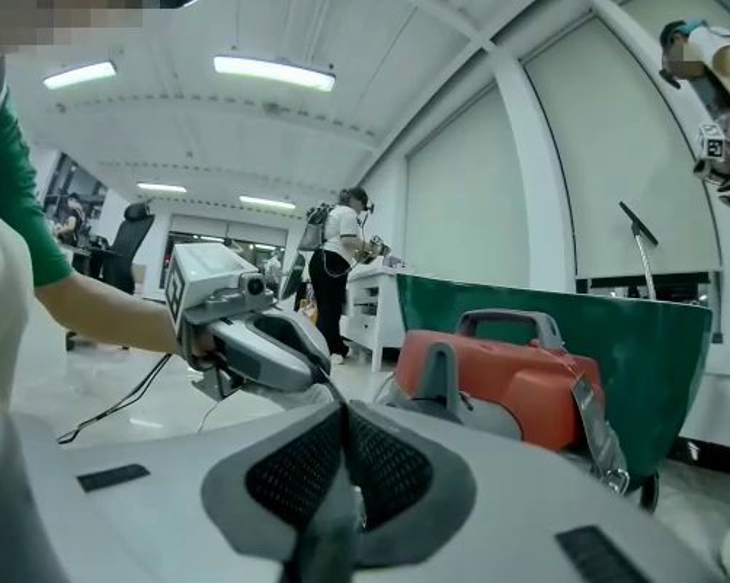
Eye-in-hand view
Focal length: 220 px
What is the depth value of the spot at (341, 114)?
2.31 m
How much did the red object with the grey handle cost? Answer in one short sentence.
I can't tell its price from the photo.
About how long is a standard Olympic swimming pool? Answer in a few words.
50 metres long
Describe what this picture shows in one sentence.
A wide-angle view of a bright white room shows grey grippers in the foreground, a red object with a grey handle beside a large green container, and people wearing gear in the background.
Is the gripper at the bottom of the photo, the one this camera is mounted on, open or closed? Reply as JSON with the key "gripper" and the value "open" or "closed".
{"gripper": "closed"}
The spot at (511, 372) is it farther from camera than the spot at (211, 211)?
no
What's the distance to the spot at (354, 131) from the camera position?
2.59 m
